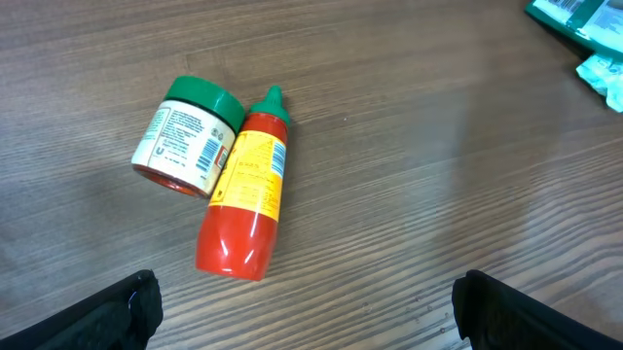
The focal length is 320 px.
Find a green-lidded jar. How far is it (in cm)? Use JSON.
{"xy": [187, 136], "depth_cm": 23.6}
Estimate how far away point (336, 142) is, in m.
0.333
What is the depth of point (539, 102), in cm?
40.4
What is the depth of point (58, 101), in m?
0.286
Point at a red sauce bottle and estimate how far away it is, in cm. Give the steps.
Location: (246, 198)
Edges: (221, 175), (282, 187)
Size in the image = sqrt((282 - 221)**2 + (187 - 175)**2) = 62 px
True size ~ 5.1 cm
Distance = focal length * true size / size in the image = 320 * 5.1 / 62 = 26.3 cm
